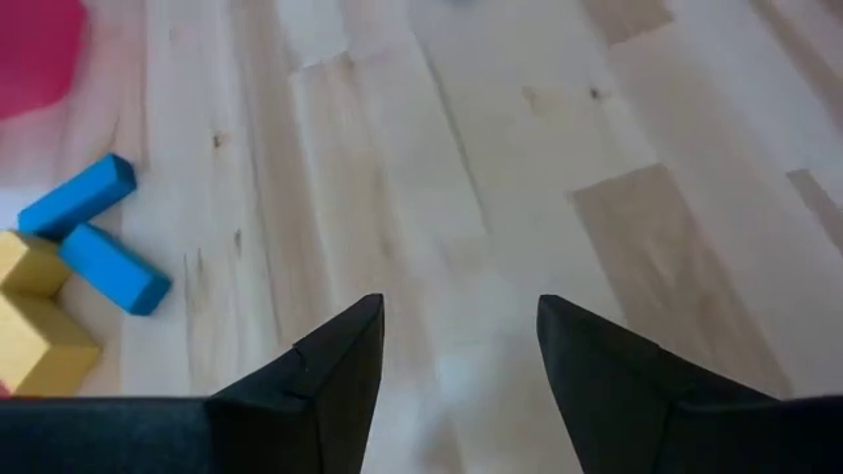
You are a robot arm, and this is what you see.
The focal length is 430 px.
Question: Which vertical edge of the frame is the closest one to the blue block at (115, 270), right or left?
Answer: Left

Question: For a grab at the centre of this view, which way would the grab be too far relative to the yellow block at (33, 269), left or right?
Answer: Right

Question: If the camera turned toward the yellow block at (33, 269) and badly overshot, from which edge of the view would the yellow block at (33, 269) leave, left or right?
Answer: Right

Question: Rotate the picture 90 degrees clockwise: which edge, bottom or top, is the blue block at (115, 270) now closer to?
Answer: Top

